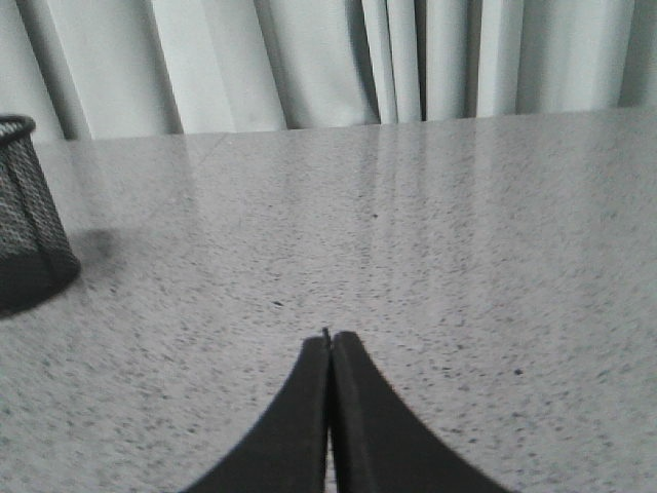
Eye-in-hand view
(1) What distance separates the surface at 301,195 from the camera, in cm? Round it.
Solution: Maybe 42 cm.
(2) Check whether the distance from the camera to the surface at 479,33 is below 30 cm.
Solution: No
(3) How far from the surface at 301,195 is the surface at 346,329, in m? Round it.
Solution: Around 0.19 m, point to point.
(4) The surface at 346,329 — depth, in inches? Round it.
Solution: I'd say 10 in.
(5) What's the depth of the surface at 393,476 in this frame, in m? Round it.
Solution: Roughly 0.06 m from the viewpoint.
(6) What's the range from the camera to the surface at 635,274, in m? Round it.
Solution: The depth is 0.27 m.
